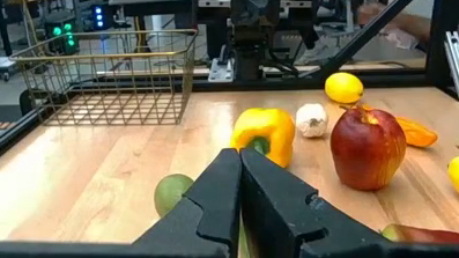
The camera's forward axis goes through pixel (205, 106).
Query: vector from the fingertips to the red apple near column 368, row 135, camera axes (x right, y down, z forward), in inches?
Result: (6.1, 0.4, 10.5)
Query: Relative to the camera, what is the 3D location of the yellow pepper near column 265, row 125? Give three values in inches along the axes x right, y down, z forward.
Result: (2.7, 0.8, 16.9)
